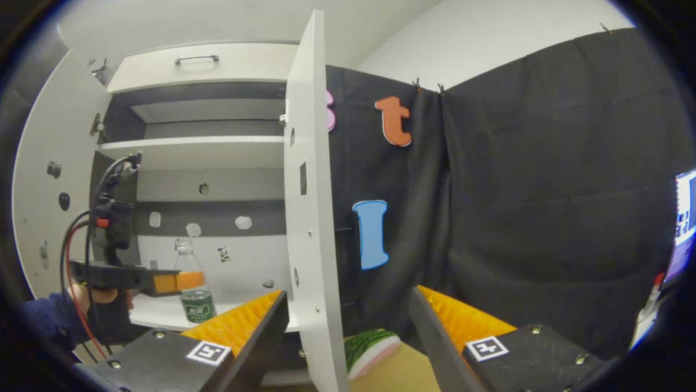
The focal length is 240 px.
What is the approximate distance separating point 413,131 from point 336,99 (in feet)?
1.261

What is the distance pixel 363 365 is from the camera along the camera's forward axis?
0.728 m

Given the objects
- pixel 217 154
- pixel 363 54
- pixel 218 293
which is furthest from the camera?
pixel 363 54

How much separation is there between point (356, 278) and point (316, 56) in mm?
833

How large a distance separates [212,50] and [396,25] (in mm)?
1781

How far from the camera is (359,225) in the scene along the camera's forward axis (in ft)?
2.843

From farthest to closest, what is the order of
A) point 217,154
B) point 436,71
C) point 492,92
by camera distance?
point 436,71 > point 492,92 > point 217,154

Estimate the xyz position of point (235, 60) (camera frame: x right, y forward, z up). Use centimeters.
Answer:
(-26.2, 42.4, 35.6)

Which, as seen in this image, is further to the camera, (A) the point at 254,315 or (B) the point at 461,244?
(B) the point at 461,244

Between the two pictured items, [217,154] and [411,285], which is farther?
[411,285]

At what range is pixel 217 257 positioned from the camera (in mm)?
615

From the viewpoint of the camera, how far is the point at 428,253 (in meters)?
0.958

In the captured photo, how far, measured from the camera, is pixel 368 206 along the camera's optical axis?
2.899 feet

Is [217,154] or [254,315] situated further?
[217,154]

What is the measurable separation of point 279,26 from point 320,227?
204.7 cm

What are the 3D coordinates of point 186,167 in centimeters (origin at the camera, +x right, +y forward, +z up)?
(-46.5, 56.7, 9.2)

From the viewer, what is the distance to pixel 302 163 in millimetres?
282

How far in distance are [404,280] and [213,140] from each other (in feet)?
2.899

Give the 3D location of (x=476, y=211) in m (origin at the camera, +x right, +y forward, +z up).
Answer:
(0.534, 0.881, -0.073)

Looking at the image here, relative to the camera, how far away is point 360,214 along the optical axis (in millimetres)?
870

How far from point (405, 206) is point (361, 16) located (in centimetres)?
171.4

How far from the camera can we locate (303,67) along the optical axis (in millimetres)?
285

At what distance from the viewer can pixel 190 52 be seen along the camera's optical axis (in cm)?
38.2
